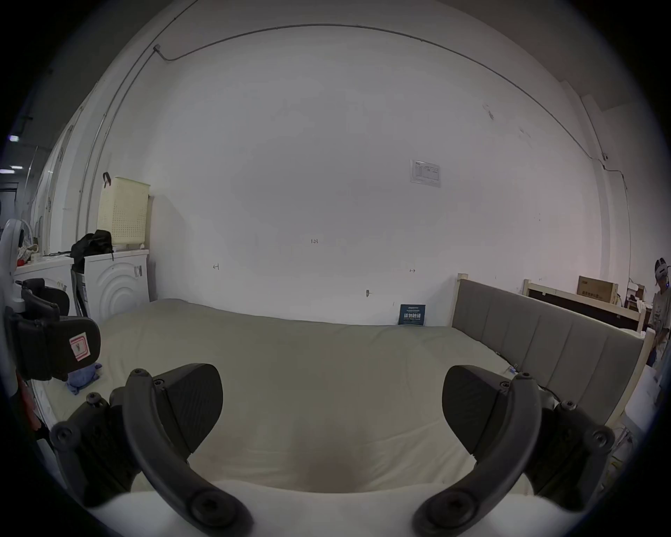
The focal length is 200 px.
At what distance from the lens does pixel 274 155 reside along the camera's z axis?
1.065 metres

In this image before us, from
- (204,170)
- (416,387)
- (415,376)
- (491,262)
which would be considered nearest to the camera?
(416,387)

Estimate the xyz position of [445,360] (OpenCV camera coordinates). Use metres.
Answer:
(0.453, 0.379, 0.686)

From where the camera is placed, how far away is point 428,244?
114.5 cm

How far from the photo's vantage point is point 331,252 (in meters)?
1.139

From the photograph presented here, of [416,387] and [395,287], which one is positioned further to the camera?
[395,287]

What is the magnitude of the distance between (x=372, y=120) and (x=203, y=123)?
48.47 inches

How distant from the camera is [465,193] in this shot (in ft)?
3.653

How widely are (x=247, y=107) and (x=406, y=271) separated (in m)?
1.568

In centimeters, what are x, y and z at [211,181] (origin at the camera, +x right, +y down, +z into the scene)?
(-82.3, -57.8, 106.9)

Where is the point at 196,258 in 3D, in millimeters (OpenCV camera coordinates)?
(-928, -70, 1124)

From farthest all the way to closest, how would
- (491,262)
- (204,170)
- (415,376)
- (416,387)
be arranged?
1. (491,262)
2. (204,170)
3. (415,376)
4. (416,387)

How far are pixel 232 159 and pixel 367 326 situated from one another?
1.343 m

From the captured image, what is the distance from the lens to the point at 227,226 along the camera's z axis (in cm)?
110.7

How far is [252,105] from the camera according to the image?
100.1 centimetres

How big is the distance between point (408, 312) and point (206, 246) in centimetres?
137.1

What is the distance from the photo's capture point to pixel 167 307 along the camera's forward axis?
0.954m

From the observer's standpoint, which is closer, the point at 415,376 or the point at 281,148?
the point at 415,376

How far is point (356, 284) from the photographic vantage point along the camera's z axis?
1.160 m

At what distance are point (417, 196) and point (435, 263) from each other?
436 mm

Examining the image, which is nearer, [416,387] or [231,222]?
[416,387]

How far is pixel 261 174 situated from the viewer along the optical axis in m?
1.077

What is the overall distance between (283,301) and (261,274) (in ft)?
0.702
